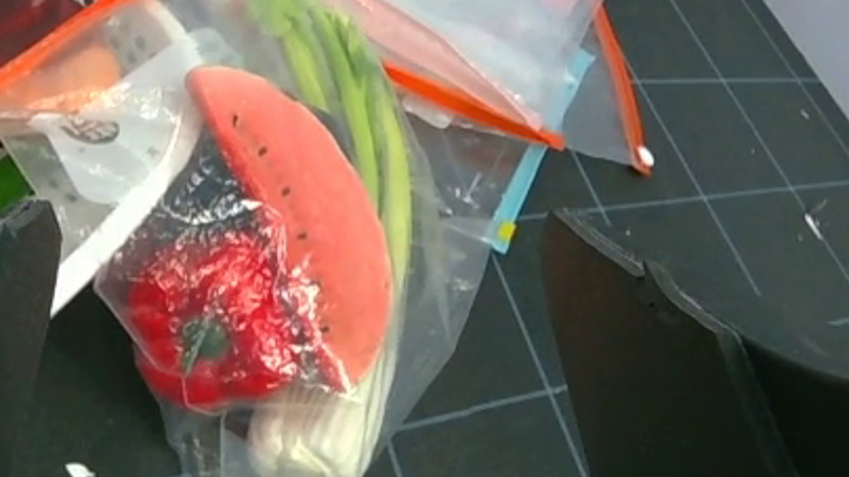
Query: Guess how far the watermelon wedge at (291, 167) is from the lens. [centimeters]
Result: Looks like 36.3 centimetres.
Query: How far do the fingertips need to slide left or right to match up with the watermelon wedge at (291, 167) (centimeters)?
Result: Best guess: 0.8 centimetres left.
